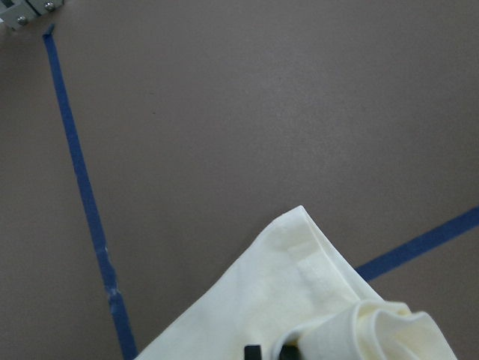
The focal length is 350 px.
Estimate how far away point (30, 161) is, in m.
0.30
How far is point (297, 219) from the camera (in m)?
0.22
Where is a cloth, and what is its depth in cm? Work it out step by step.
Position in the image: (292, 290)
Opposite edges: (296, 208), (296, 345)
Size in the image = 345 - 208 = 137 px
Actual size ≈ 8.3 cm
Depth = focal length · actual size / size in the image = 350 · 8.3 / 137 = 21.2 cm
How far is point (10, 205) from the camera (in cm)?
28.5
